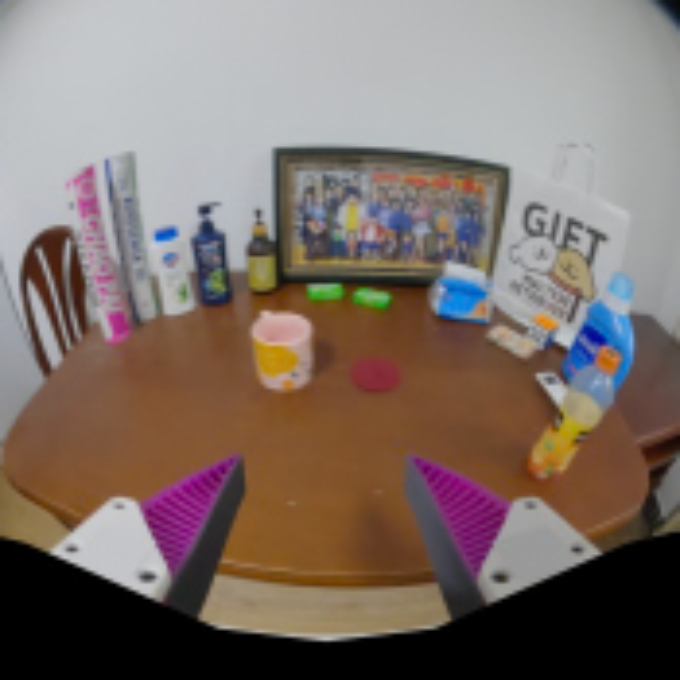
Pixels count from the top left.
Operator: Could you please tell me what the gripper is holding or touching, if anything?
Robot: Nothing; it's empty.
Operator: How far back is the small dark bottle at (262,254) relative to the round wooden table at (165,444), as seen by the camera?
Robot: 322 mm
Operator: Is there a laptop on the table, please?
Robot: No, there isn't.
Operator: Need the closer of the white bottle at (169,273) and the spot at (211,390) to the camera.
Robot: the spot at (211,390)
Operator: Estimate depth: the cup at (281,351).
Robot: 500 mm
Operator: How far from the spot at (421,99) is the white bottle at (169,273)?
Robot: 761 mm
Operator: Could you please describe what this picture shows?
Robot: A gripper with two purple-ribbed fingers faces a brown wooden table holding a pink and yellow mug, a dark red disc, various bottles, a framed group photo and a white gift bag.
